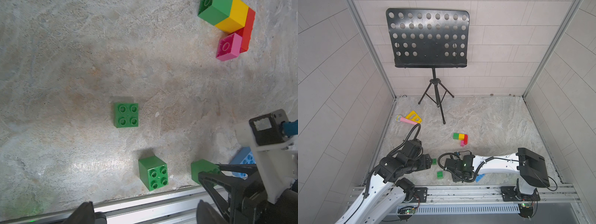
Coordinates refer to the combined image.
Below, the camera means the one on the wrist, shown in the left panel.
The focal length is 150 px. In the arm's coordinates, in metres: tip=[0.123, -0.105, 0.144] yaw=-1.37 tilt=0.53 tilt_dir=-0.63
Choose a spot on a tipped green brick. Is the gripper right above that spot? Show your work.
Tipped green brick: at (153, 175)
Where the gripper would land: (108, 148)
Gap right in the image ~ 0.055 m
Gap up in the image ~ -0.034 m
Image right, in the arm's axes = (cos(yaw), sin(yaw)) = (cos(-1.37), sin(-1.37)) = (0.199, -0.980)
Image up, in the arm's axes = (-sin(yaw), cos(yaw)) = (0.980, 0.199)
Move = gap right * image right + gap up * image up = 0.055 * (0.199, -0.980) + (-0.034) * (0.980, 0.199) = (-0.022, -0.061) m
Goal = tip + move = (0.123, -0.105) + (-0.022, -0.061) = (0.101, -0.166) m
Distance to move = sqrt((-0.022)**2 + (-0.061)**2) = 0.065 m
Lined up (within 0.02 m)? 0.065 >= 0.02, so no
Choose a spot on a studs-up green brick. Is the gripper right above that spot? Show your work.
Studs-up green brick: at (126, 114)
Where the gripper would land: (108, 148)
Gap right in the image ~ 0.022 m
Gap up in the image ~ 0.047 m
Image right, in the arm's axes = (cos(yaw), sin(yaw)) = (cos(-1.37), sin(-1.37)) = (0.199, -0.980)
Image up, in the arm's axes = (-sin(yaw), cos(yaw)) = (0.980, 0.199)
Move = gap right * image right + gap up * image up = 0.022 * (0.199, -0.980) + 0.047 * (0.980, 0.199) = (0.050, -0.012) m
Goal = tip + move = (0.123, -0.105) + (0.050, -0.012) = (0.173, -0.117) m
Distance to move = sqrt(0.050**2 + (-0.012)**2) = 0.051 m
Lined up (within 0.02 m)? 0.051 >= 0.02, so no
